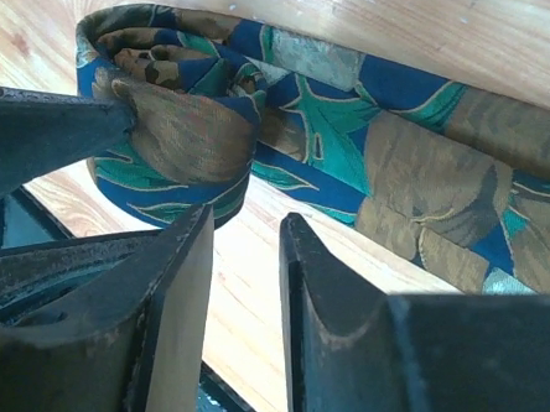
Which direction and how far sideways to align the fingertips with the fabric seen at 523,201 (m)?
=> 0.082m to the right, roughly.
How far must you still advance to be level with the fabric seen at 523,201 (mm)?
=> Looks like 8mm.
